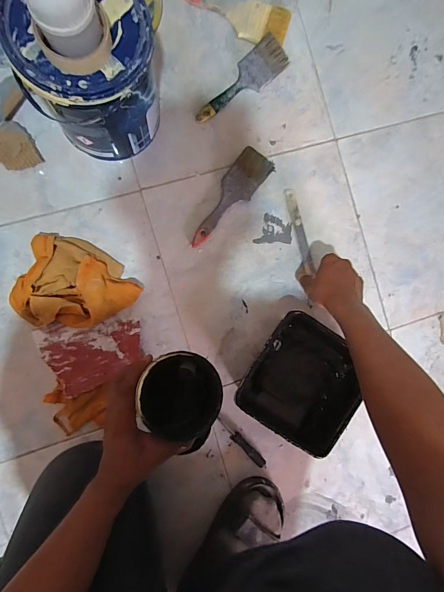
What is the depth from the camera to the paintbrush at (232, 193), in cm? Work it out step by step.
Opposite edges: (265, 156), (191, 246)
Physical size across the line of sight: about 21.6 cm
Size in pixels = sqrt((265 - 191)^2 + (246 - 156)^2) = 117 px
Focal length: about 330 px
Distance = focal length * physical size / size in pixels = 330 * 21.6 / 117 = 60.9 cm
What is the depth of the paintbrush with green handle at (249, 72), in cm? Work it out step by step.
Opposite edges: (278, 42), (200, 122)
Physical size across the line of sight: about 21.1 cm
Size in pixels = sqrt((278 - 200)^2 + (122 - 42)^2) = 112 px
Distance = focal length * physical size / size in pixels = 330 * 21.1 / 112 = 62.2 cm
